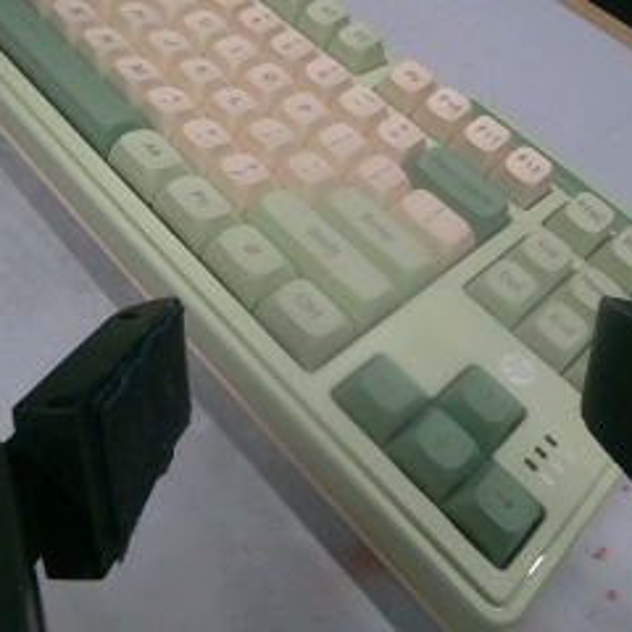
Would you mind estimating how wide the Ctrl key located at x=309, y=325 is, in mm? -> 22mm
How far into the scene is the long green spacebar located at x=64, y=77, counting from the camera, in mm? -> 182mm
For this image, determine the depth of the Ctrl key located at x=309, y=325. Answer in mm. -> 148mm
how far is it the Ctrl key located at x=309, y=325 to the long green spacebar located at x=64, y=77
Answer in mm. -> 117mm
